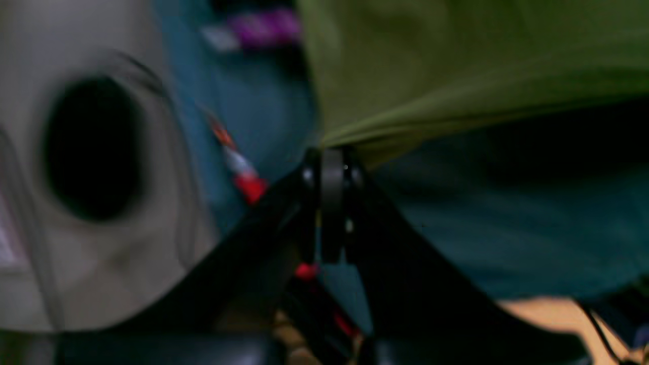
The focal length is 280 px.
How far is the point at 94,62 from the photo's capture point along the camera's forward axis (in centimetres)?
20.3

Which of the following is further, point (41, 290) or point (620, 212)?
point (41, 290)

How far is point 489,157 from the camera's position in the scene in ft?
0.60

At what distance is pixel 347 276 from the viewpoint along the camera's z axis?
195 millimetres

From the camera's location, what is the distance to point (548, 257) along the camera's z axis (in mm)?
188

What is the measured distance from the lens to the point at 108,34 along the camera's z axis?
0.20 m

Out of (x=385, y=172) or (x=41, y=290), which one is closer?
(x=385, y=172)

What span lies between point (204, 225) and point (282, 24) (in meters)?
0.15

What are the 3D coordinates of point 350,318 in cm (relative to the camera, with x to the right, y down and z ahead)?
(1.3, 8.6, 17.8)

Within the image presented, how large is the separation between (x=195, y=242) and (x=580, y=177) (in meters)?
0.28

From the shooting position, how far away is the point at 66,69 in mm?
207

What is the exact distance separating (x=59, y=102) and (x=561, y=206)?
1.235 feet

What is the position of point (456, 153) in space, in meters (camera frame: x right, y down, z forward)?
(0.085, -0.022, 0.185)

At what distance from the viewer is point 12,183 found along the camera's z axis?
0.23 m

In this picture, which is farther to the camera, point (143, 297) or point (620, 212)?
point (143, 297)

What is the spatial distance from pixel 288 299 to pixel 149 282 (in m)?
0.13

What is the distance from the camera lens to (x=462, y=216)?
192 millimetres

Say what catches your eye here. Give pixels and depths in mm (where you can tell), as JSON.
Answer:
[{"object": "t-shirt", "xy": [457, 61]}, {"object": "table", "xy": [507, 228], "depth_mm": 189}]
